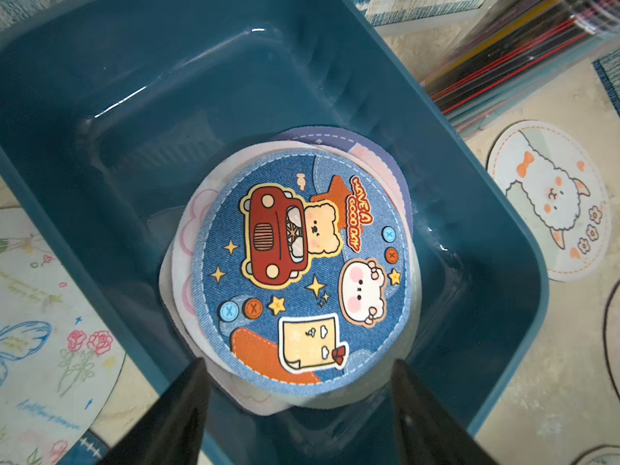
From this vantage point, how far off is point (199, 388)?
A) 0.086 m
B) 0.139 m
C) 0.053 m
A
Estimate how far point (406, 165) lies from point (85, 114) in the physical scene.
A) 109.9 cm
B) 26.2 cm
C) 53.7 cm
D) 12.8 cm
B
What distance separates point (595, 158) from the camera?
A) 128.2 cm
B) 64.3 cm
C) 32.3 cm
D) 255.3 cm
C
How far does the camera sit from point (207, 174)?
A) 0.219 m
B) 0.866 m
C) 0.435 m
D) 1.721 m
A
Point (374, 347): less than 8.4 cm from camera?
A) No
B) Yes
A
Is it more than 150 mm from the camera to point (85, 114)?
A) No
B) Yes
B
